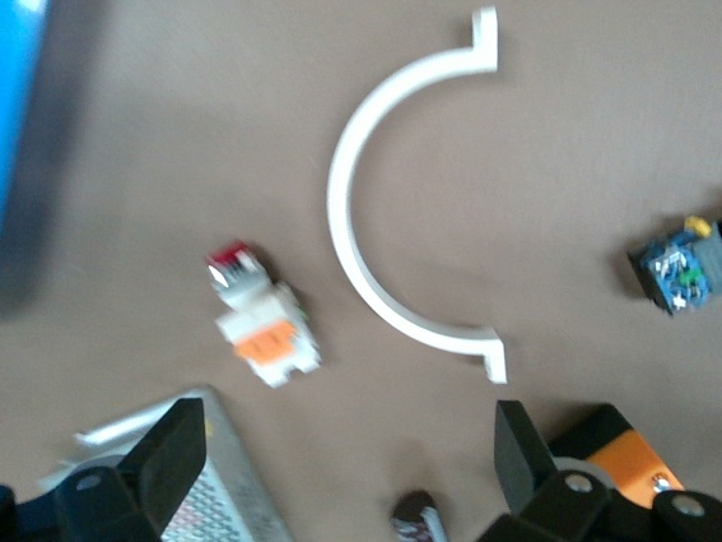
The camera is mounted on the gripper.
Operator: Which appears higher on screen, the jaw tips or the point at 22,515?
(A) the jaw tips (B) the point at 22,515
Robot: (A) the jaw tips
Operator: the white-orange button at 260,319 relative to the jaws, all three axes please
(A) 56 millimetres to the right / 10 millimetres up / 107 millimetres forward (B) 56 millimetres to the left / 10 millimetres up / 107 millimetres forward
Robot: (B) 56 millimetres to the left / 10 millimetres up / 107 millimetres forward
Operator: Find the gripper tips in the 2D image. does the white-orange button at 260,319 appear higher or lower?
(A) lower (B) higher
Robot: (B) higher
